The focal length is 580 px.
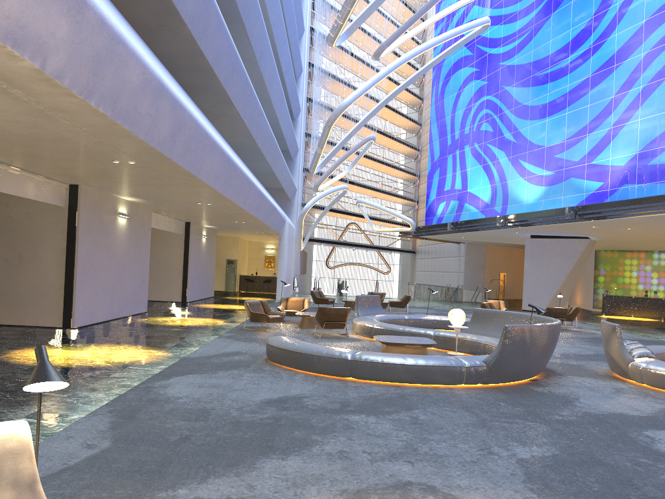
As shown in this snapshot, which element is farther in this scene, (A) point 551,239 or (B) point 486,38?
(B) point 486,38

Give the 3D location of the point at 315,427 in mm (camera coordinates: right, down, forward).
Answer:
(-178, 1701, 6173)

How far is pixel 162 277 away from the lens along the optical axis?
24.5 meters

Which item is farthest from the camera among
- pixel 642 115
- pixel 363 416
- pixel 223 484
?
pixel 642 115

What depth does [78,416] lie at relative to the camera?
619 centimetres

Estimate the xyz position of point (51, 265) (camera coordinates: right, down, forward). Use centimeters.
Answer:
(-669, -9, 1372)

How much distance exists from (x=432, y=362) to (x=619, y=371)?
12.9 ft

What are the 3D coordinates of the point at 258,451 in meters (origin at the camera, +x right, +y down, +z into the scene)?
(-0.68, 1.68, 5.28)

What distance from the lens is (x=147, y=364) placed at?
954 cm

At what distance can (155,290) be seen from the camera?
24.5m

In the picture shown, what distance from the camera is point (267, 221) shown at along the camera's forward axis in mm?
23859

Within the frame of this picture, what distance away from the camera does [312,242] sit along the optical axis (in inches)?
1721

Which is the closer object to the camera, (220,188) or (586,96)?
(220,188)

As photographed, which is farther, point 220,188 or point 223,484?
point 220,188

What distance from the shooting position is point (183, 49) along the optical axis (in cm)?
1362

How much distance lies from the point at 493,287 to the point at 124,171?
1493 inches

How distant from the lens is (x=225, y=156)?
13.0m

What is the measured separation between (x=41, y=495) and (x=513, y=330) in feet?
24.9

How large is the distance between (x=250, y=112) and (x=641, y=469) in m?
14.8

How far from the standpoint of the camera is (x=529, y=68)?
2906 centimetres

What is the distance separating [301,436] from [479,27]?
23.3 meters

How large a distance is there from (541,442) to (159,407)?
4.27m

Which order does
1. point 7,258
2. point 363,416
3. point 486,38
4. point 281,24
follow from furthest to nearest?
point 486,38
point 281,24
point 7,258
point 363,416
